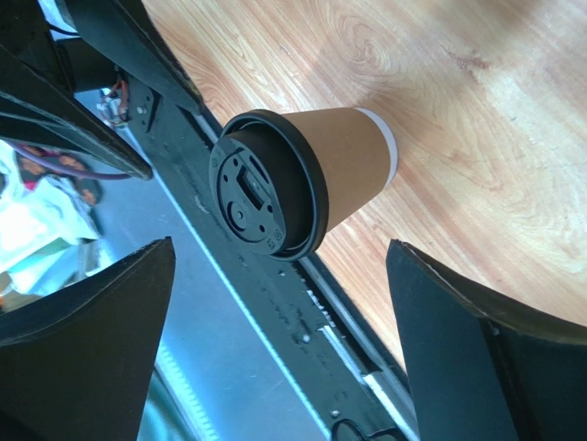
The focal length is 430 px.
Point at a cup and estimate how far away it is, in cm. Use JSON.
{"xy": [304, 163], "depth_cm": 21.4}
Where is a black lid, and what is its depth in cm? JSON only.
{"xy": [266, 175], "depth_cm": 21.7}
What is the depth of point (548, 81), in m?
0.20
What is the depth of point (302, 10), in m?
0.30
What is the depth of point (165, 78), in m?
0.18
